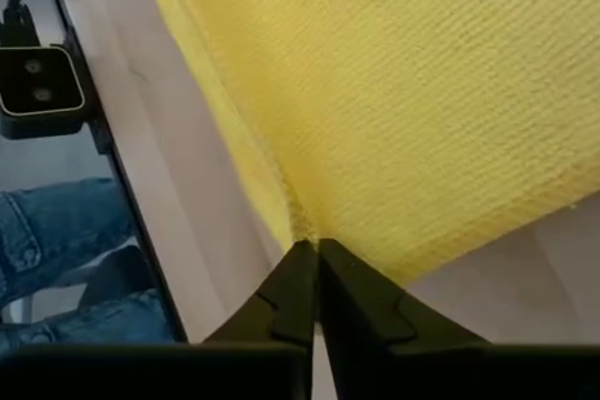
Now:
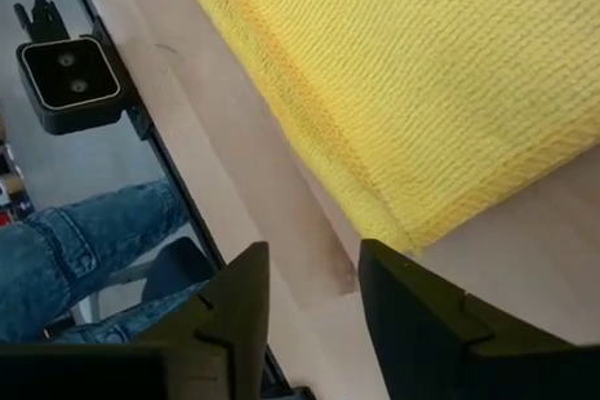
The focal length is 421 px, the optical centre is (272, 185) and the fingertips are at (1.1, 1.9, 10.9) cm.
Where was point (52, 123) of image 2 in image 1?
[8, 128]
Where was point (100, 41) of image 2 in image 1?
[70, 52]
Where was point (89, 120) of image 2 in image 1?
[48, 129]
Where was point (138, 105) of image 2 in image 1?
[101, 119]
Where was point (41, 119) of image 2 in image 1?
out of view
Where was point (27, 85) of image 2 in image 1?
out of view
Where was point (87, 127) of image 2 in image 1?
[45, 135]
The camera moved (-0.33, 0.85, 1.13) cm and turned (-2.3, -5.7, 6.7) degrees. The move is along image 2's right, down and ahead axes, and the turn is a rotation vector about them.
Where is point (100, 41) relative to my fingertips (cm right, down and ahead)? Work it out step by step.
Same point in image 1: (70, 52)
Lens distortion: small
Corrected for the turn = (70, 52) rotated by (2.3, 5.7, -6.7) degrees = (103, 61)
Shift in y = 61 - 41 = 20 px
Pixels from centre = 61 - 185 = -124 px
Depth = (focal length * move down - pixels from centre * move ahead) / shift = (421 * 0.85 - (-124) * 1.13) / 20 = (357.85 - (-140.12)) / 20 = 497.97 / 20 = 24.9 cm
Right of the camera ≈ -10.3 cm
Down from the camera ≈ -8.6 cm
From the fingertips = (right, down, depth) - fingertips = (-10.3, -8.6, 24.9) - (1.1, 1.9, 10.9) = (-11.4, -10.5, 14.0) cm
Is that point where the fingertips would close? no
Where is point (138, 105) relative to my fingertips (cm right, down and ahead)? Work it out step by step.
Same point in image 1: (101, 119)
Lens distortion: small
Corrected for the turn = (101, 119) rotated by (2.3, 5.7, -6.7) degrees = (140, 122)
Shift in y = 122 - 105 = 17 px
Pixels from centre = 122 - 185 = -63 px
Depth = (focal length * move down - pixels from centre * move ahead) / shift = (421 * 0.85 - (-63) * 1.13) / 17 = (357.85 - (-71.19)) / 17 = 429.04 / 17 = 25.2 cm
Right of the camera = (x - centre x) * depth / focal length = (138 - 272) * 25.2 / 421 = -8.0 cm
Down from the camera = (y - centre y) * depth / focal length = (105 - 185) * 25.2 / 421 = -4.8 cm
From the fingertips = (right, down, depth) - fingertips = (-8.0, -4.8, 25.2) - (1.1, 1.9, 10.9) = (-9.1, -6.7, 14.3) cm
Is that point where the fingertips would close? no
